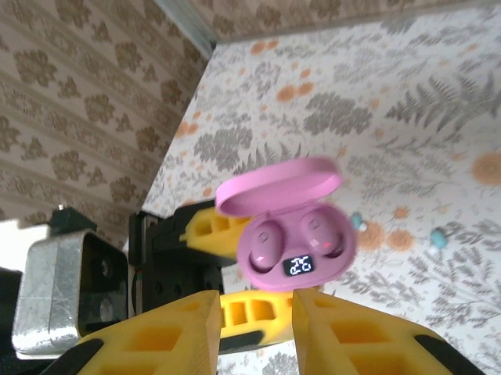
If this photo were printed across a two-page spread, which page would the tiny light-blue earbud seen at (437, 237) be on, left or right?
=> Right
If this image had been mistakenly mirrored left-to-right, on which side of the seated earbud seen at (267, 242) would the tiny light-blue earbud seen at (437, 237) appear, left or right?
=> Left
